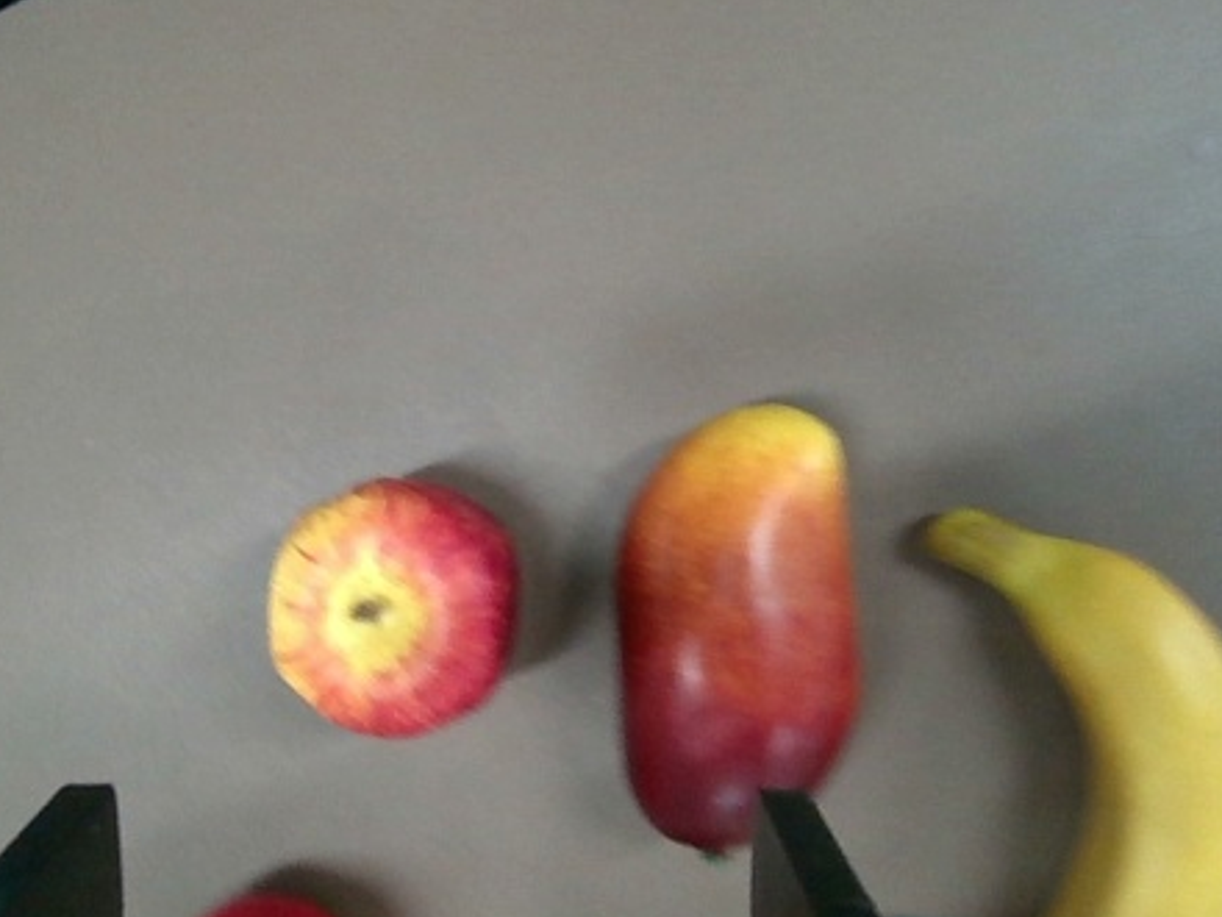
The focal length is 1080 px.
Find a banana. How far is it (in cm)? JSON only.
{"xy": [1170, 865], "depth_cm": 27.6}
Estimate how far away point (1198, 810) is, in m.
0.275
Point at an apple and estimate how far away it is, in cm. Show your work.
Location: (392, 601)
Opposite edges: (394, 479), (394, 734)
Span in pixels = 734 − 479 = 255 px
True span ≈ 6.7 cm
Depth = focal length × true span / span in pixels = 1080 × 6.7 / 255 = 28.4 cm
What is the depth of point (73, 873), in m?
0.136
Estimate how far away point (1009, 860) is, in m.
0.317
